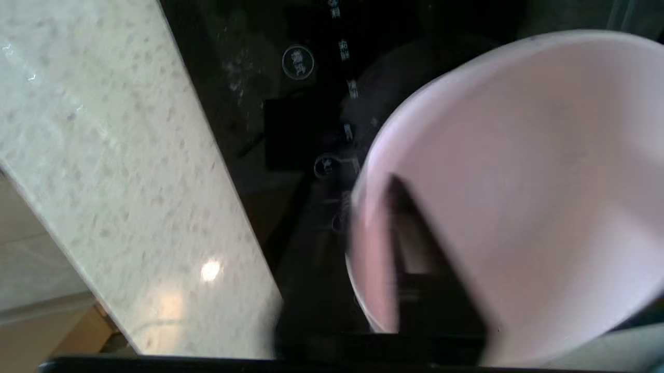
Judging by eye, point (16, 308) is 4 ft from the camera.
Point (22, 304) is more remote from the camera than point (623, 356) by 3 ft.
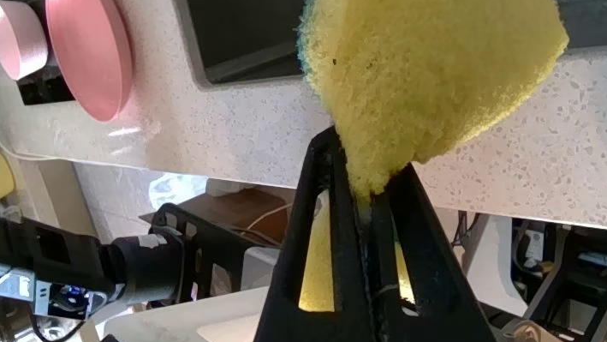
Judging by eye, the pale pink dish at (13, 38) is 3 ft from the camera.
Point (589, 249) is more remote from the camera than point (119, 111) by 1 ft.
